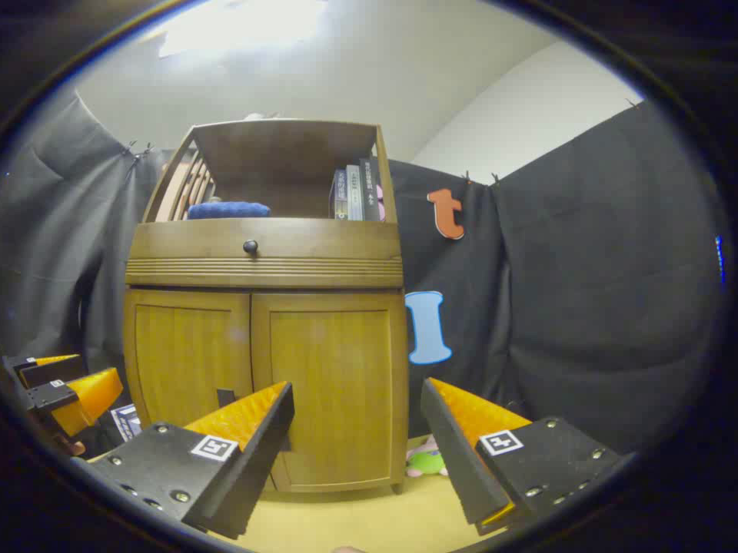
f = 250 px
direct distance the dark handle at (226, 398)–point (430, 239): 954 millimeters
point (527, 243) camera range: 1017 millimeters
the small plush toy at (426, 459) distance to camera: 484 millimeters
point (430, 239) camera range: 1018 millimeters
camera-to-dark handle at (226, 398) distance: 299 millimeters
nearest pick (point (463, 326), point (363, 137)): point (363, 137)
